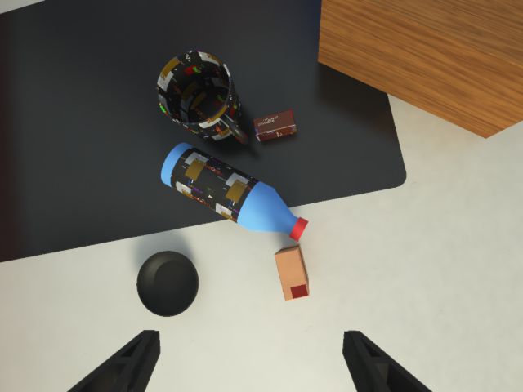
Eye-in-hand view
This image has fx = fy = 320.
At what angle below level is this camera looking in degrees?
80

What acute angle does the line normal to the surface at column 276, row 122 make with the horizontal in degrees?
90

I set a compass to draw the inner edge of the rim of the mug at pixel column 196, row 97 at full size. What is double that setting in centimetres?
9

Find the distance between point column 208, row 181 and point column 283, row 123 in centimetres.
13

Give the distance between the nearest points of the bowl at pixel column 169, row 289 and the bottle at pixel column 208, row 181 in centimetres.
8

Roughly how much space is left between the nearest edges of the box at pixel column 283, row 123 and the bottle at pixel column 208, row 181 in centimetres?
5

